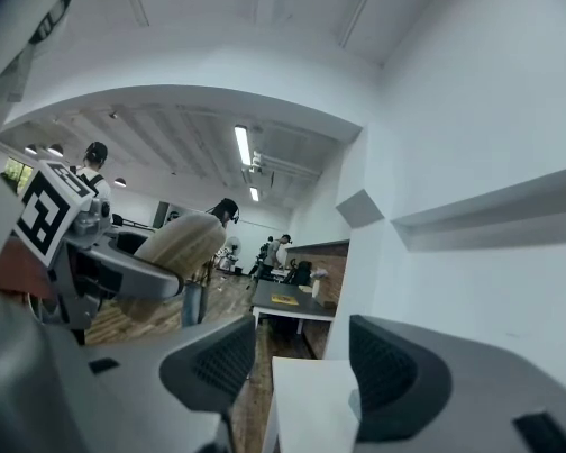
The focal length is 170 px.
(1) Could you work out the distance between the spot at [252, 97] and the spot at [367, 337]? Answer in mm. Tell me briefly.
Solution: As the crow flies, the spot at [252, 97] to the spot at [367, 337] is 1348 millimeters.
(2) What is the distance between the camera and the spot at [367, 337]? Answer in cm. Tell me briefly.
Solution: The depth of the spot at [367, 337] is 6.8 centimeters.
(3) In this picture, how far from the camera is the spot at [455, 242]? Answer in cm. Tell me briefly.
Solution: The range from the camera to the spot at [455, 242] is 50.6 centimeters.
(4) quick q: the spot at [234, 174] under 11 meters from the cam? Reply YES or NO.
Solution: YES.
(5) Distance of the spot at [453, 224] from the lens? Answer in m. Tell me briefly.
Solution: The distance between the lens and the spot at [453, 224] is 0.533 meters.
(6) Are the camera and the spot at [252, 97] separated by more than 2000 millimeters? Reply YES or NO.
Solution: NO.
